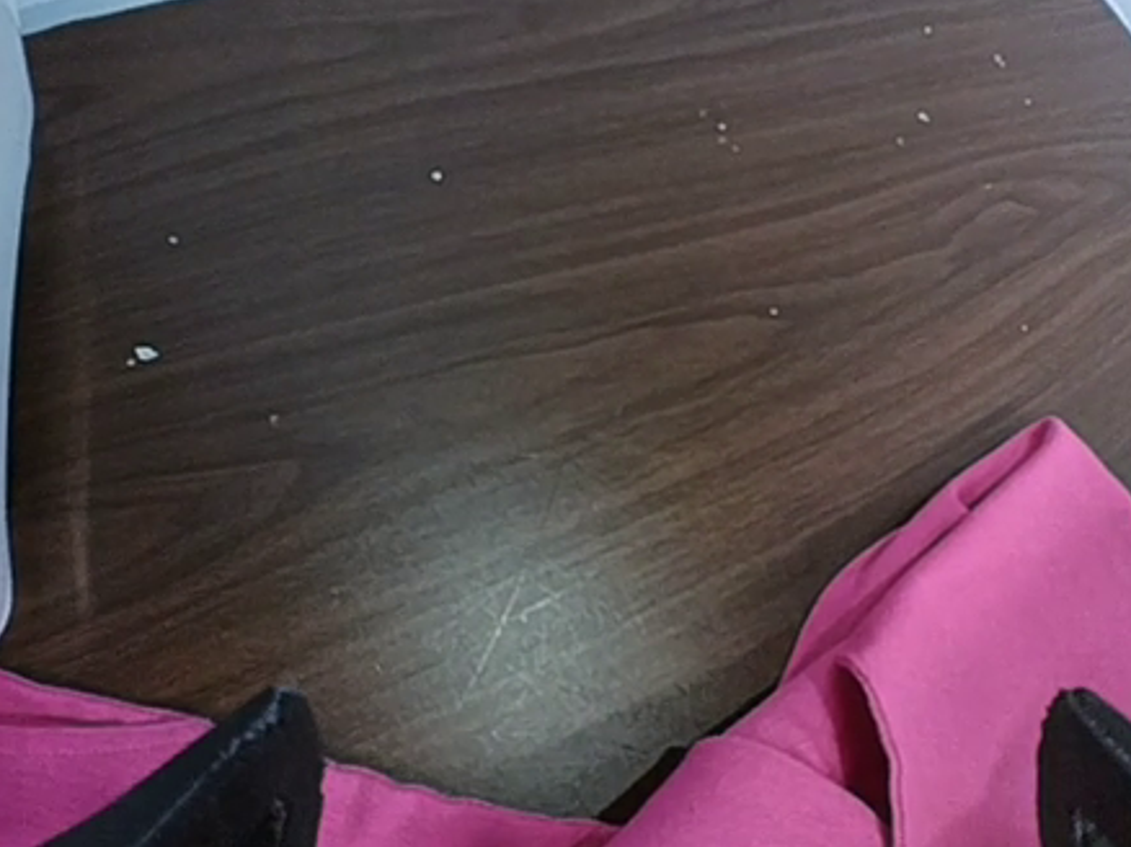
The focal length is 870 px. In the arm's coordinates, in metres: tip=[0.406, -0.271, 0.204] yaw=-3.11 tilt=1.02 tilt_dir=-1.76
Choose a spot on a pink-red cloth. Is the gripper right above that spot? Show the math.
Pink-red cloth: at (886, 765)
Going straight down, the gripper lands at: (477, 762)
Offset right in the picture: about 0.129 m
Offset up in the picture: about 0.000 m
Picture right, in the arm's axes = (cos(yaw), sin(yaw)) = (cos(-3.11), sin(-3.11)) = (-1.000, -0.032)
Picture up, in the arm's axes = (-sin(yaw), cos(yaw)) = (0.032, -1.000)
Move = offset right * picture right + offset up * picture up = 0.129 * (-1.000, -0.032) + 0.000 * (0.032, -1.000) = (-0.129, -0.004) m
New position = tip + move = (0.406, -0.271) + (-0.129, -0.004) = (0.277, -0.275) m
Length of the move = sqrt((-0.129)^2 + (-0.004)^2) = 0.129 m
Lined up (within 0.02 m)? 0.129 >= 0.02, so no
